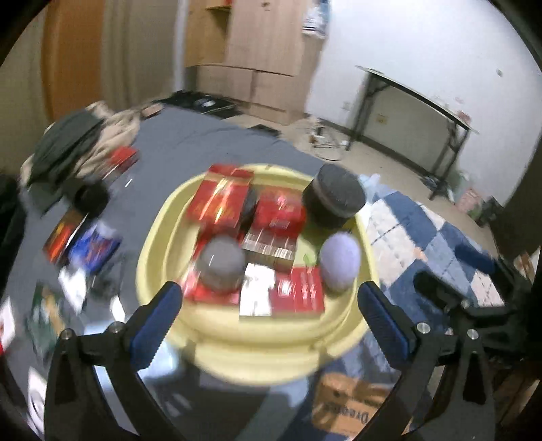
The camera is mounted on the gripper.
**Question:** Range to the yellow basin seen at [251, 339]? Give it in cm.
**Answer:** 16.3

**Question:** What's the distance to the point at [317, 139] from the camera position? Give it in cm.
**Answer:** 160.2

**Question:** Based on this photo, what's the distance between the yellow basin seen at [251, 339] and the grey metal can seen at [220, 268]? Give it in cm.
**Answer:** 6.9

**Question:** Find the depth of the grey metal can seen at [220, 268]. Give it in cm.
**Answer:** 17.1

**Question:** If I'm looking through this camera, how far away is the point at [209, 396]? Give it in cm.
**Answer:** 14.6

